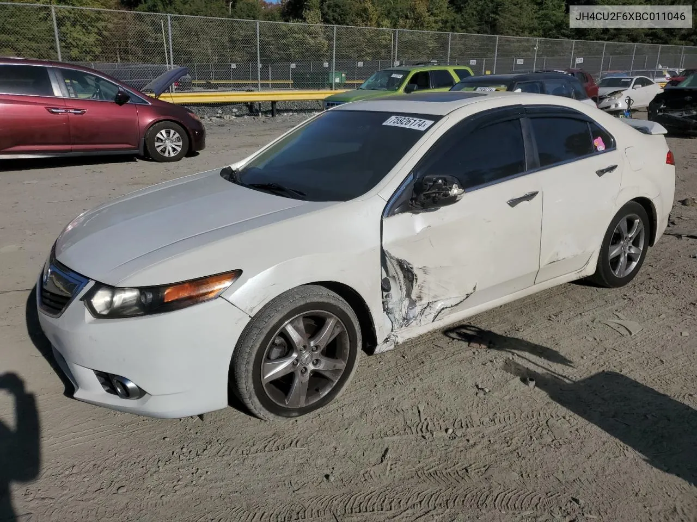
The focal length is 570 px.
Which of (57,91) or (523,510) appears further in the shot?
(57,91)

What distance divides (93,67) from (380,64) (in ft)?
35.1

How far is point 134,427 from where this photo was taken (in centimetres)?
303

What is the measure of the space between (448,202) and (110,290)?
6.09 feet

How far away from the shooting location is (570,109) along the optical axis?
14.2 ft

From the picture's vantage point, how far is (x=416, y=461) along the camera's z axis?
2805 mm

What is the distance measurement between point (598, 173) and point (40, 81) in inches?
325

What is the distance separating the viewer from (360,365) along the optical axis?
12.1 feet

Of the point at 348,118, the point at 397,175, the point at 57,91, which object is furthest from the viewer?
the point at 57,91

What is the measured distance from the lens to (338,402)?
327 centimetres

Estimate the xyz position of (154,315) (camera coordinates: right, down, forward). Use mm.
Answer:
(-886, 250, 2621)

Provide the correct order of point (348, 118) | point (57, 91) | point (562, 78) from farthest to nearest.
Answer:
point (562, 78) > point (57, 91) > point (348, 118)

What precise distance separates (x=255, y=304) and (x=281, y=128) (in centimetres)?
1345

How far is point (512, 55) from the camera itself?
27578 millimetres

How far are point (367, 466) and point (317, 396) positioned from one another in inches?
20.2

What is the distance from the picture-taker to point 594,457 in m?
2.81

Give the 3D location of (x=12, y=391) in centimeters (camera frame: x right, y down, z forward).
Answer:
(-192, 75, 329)

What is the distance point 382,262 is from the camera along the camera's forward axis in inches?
126

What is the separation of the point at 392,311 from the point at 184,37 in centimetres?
1675

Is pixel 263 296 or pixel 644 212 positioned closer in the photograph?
pixel 263 296

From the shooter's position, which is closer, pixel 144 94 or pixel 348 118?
pixel 348 118

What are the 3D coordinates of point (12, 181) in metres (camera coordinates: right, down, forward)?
(-4.90, -1.16, 8.38)

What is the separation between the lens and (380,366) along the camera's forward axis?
3666 millimetres
